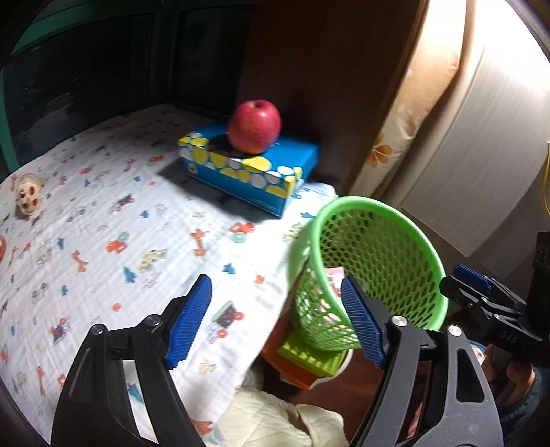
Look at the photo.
camera range to the spot at pixel (333, 211) (cm) ... 33.2
camera range to the spot at pixel (108, 125) (cm) ... 47.3
camera range to the spot at pixel (297, 379) (cm) ... 41.1
camera range to the spot at pixel (210, 201) (cm) ... 35.9
camera range to the spot at pixel (244, 129) (cm) ... 28.1
